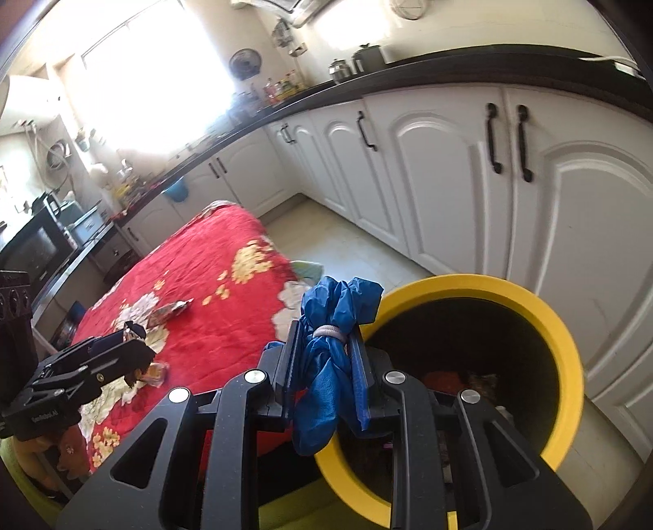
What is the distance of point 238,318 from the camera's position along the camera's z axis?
278 millimetres

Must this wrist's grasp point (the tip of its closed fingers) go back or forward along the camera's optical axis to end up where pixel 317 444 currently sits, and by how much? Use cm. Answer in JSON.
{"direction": "back", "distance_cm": 5.7}

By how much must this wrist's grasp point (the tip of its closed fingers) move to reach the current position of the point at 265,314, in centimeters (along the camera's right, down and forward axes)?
(-6.5, 1.4, 13.3)

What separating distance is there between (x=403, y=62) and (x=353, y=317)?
127.8 centimetres

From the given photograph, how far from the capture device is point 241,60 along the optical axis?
1.537 m

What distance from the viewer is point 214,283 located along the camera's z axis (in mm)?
363

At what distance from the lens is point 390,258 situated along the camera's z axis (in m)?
1.062

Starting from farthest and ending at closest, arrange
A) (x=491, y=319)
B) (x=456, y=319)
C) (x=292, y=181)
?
(x=292, y=181), (x=456, y=319), (x=491, y=319)

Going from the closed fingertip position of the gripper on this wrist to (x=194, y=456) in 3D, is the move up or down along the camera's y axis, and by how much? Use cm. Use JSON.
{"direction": "down", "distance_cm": 2.0}

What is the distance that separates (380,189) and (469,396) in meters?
0.800

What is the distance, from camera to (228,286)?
33.8 cm

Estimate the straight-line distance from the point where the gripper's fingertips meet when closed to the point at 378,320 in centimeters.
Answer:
16.4

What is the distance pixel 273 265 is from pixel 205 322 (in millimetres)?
124

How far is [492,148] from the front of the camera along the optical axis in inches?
12.07

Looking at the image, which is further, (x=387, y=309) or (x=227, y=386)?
(x=387, y=309)

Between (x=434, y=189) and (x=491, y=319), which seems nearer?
(x=491, y=319)

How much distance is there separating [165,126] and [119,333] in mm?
2288

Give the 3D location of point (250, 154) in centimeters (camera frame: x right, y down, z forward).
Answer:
(-51.5, -79.3, 157.1)

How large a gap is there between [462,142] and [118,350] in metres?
0.552

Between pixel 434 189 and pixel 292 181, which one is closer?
pixel 434 189

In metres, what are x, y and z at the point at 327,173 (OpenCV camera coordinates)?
(0.012, -0.445, 1.132)

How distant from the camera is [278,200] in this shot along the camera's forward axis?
1.822m

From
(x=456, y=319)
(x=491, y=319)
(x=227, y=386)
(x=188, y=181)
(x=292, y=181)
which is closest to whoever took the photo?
(x=227, y=386)

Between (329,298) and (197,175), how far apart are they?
5.692 feet

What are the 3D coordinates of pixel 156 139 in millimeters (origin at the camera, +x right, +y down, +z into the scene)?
(-1473, -1124, 1615)

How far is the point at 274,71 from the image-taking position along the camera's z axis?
170.3 cm

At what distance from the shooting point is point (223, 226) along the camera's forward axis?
0.512 m
